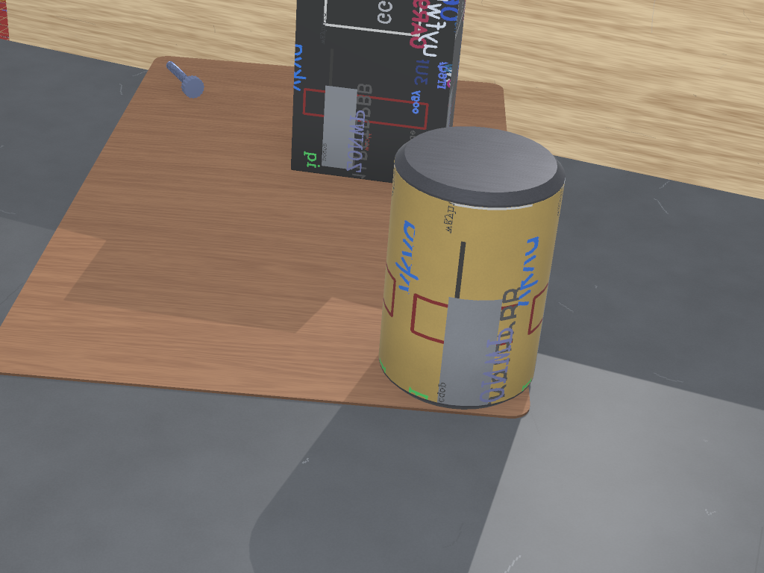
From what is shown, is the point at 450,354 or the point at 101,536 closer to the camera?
the point at 101,536

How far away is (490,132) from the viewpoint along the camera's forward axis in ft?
1.86

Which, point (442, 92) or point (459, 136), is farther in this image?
point (442, 92)

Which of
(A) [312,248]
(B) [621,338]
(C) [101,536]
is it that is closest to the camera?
(C) [101,536]

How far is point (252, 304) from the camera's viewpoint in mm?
636

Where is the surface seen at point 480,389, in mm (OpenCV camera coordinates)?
(44, 46, 561)

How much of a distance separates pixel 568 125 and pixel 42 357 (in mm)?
679

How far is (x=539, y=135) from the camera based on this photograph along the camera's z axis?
1.17 m

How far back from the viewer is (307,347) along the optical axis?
606 millimetres

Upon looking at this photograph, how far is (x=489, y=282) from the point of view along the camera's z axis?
1.748 feet

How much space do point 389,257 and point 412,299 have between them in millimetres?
23

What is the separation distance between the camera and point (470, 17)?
3.724ft

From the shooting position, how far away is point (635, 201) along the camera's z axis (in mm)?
769

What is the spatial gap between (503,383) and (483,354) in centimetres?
2.2

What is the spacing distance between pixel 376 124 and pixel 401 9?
0.238ft

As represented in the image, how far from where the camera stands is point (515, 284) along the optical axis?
538 millimetres

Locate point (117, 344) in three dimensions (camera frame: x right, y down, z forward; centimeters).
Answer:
(-12.5, 2.7, 59.7)
